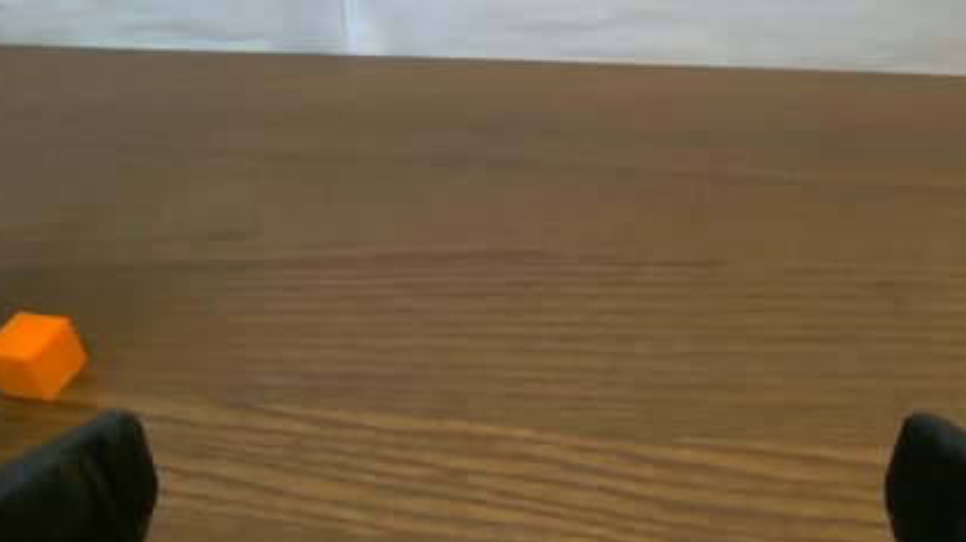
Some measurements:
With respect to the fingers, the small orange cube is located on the left.
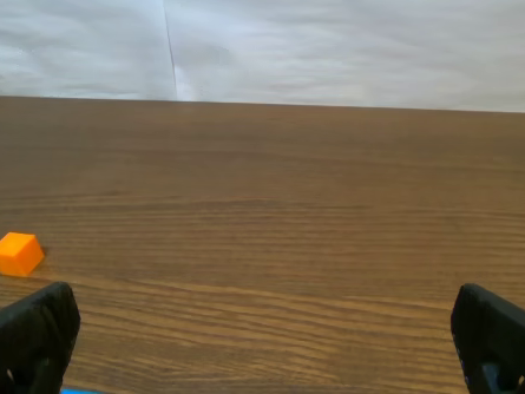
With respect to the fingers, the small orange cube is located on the left.
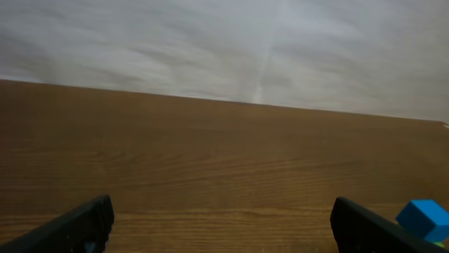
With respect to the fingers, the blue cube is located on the right.
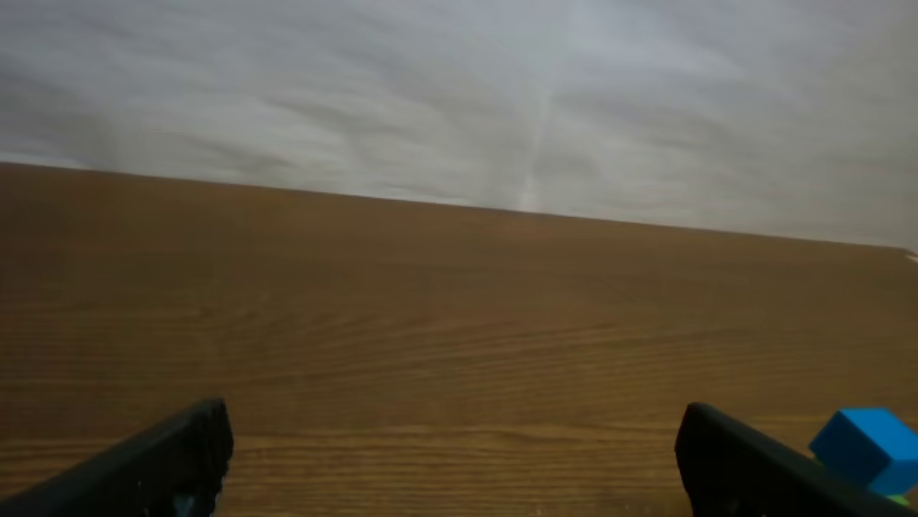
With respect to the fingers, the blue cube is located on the right.
